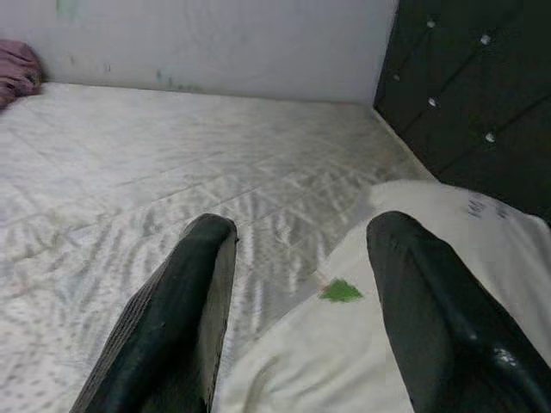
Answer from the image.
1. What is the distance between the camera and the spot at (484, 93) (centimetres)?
79.6cm
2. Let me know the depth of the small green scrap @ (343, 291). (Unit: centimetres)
42.1cm
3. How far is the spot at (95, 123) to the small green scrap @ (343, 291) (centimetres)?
94.7cm
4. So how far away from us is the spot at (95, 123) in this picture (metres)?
1.044m
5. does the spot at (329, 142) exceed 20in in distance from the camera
yep
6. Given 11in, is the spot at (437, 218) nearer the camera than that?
nope
